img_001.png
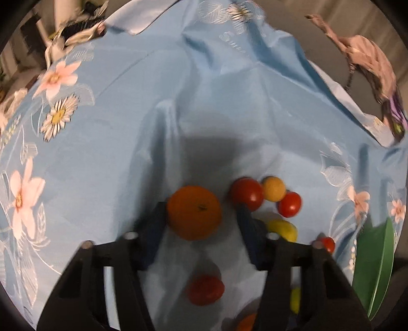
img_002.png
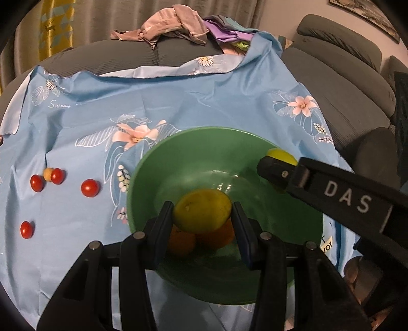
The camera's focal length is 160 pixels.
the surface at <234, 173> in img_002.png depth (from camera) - 9.5 inches
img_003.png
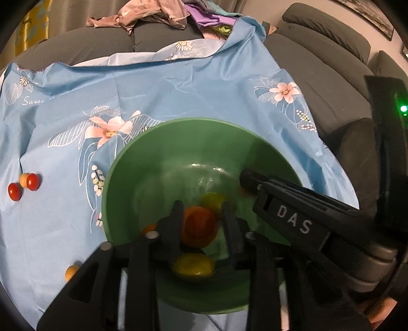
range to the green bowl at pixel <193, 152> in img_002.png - 8.4 inches
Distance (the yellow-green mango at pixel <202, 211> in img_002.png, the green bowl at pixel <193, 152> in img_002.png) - 4.9 inches
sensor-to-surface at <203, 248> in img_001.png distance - 4.7 inches
